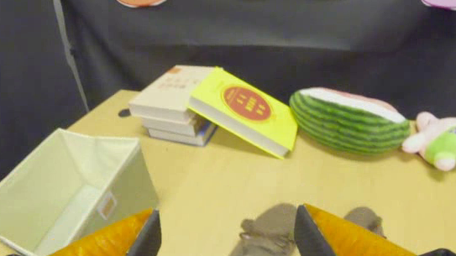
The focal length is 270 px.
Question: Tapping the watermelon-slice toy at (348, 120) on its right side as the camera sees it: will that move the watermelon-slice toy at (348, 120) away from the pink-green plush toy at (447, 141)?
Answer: yes

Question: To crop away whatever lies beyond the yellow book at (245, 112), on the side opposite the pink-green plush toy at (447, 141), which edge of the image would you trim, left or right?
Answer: left

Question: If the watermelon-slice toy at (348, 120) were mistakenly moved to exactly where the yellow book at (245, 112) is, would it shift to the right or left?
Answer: left

